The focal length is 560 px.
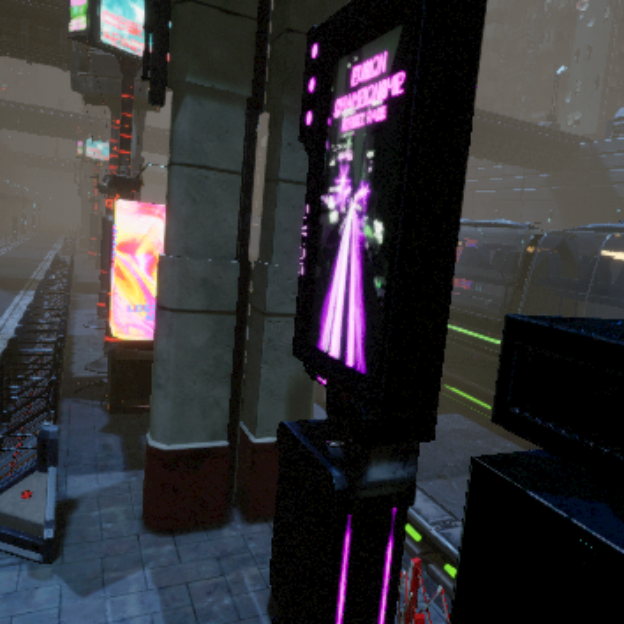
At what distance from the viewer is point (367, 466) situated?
423cm

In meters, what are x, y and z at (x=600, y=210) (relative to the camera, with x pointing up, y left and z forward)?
(6.40, -18.28, 33.29)

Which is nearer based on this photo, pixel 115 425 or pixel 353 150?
pixel 353 150

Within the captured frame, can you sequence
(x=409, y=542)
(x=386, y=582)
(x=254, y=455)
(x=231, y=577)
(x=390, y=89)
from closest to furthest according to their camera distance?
(x=390, y=89) < (x=386, y=582) < (x=231, y=577) < (x=254, y=455) < (x=409, y=542)

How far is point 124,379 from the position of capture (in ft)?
40.5

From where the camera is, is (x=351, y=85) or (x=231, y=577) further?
(x=231, y=577)

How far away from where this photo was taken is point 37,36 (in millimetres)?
24712

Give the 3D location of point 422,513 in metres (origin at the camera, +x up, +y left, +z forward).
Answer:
(-3.43, -1.91, 9.34)

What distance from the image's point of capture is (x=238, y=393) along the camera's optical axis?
8243mm

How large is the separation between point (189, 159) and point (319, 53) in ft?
7.84

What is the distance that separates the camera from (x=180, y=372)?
7.44m

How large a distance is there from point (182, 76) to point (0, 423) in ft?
24.4

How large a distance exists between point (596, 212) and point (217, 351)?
109ft

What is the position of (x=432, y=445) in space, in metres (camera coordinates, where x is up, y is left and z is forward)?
(-3.57, -3.30, 14.70)

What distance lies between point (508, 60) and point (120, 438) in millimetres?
61087

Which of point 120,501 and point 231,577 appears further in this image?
point 120,501

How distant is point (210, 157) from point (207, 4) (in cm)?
172

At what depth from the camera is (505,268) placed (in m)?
16.6

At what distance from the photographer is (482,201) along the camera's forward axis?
44665 mm

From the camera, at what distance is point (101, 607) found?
632 cm

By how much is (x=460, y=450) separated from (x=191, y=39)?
37.7ft

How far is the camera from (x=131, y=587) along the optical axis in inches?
262

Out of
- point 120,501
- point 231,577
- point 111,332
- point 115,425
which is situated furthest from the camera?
point 111,332
